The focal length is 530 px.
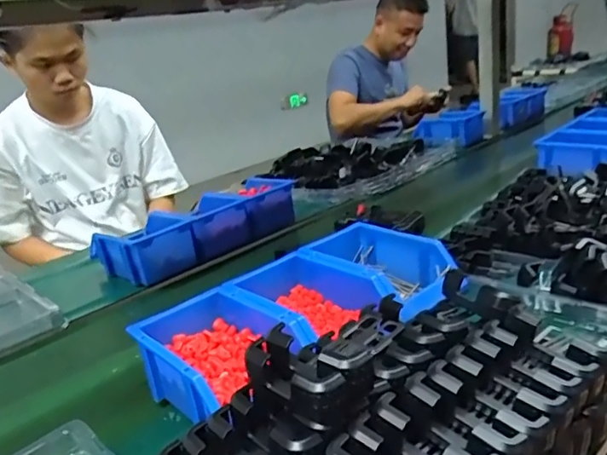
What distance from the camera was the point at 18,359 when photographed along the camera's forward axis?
2.325 ft

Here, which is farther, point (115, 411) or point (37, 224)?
point (37, 224)

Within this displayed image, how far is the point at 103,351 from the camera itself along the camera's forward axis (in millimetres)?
708

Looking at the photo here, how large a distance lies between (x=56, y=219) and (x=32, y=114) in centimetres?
27.5

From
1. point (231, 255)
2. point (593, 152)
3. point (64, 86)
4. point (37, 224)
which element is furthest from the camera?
point (37, 224)

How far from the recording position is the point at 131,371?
65.2 centimetres

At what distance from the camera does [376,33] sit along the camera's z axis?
2091 mm

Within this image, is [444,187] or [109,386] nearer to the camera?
[109,386]

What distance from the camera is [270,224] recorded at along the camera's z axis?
103.3cm

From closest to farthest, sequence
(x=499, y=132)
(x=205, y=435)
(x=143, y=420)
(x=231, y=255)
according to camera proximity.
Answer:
(x=205, y=435) < (x=143, y=420) < (x=231, y=255) < (x=499, y=132)

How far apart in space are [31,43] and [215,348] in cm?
91.7

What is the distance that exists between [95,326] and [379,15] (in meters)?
1.671

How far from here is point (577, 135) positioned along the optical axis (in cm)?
114.6

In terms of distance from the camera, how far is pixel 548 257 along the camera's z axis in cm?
72.2

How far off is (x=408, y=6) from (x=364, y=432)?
1.906 meters

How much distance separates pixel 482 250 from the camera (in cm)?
74.6

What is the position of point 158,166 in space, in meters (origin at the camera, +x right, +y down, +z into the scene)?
(-0.420, -0.176, 1.541)

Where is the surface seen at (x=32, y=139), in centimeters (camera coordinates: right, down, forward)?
(-68.1, -22.2, 134.3)

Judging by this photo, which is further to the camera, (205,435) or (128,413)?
(128,413)

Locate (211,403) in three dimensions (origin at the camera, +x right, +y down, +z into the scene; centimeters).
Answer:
(-7.8, 15.0, 45.6)

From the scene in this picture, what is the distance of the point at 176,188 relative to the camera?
60.88 inches

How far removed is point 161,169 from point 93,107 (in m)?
0.244

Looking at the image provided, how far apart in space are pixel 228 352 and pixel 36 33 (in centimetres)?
92.8
